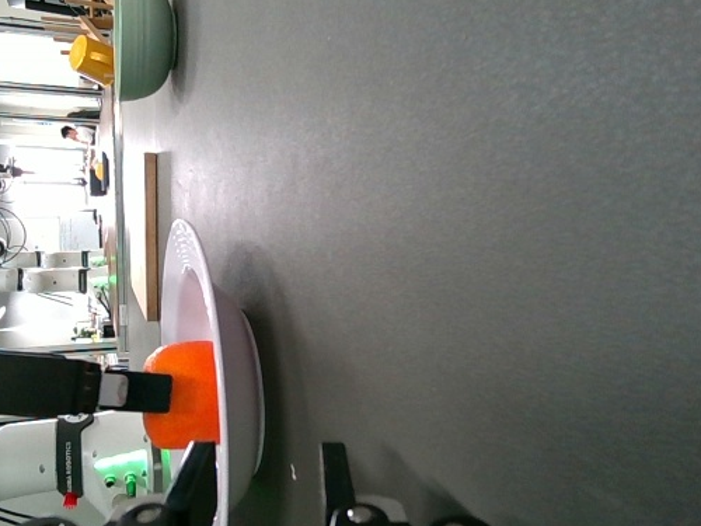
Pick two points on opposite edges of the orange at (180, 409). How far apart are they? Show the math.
Real span ~ 6.0 cm
Opposite edges: (176, 342), (183, 448)
Span in the image = sqrt((183 - 176)**2 + (448 - 342)**2) = 106 px
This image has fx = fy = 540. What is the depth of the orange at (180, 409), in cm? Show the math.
Depth = focal length * real span / span in the image = 540 * 6.0 / 106 = 30.6 cm
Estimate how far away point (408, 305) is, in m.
0.158
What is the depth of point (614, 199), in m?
0.095
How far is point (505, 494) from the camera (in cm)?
12.3
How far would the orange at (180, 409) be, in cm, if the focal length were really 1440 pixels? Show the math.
Depth = focal length * real span / span in the image = 1440 * 6.0 / 106 = 81.5 cm
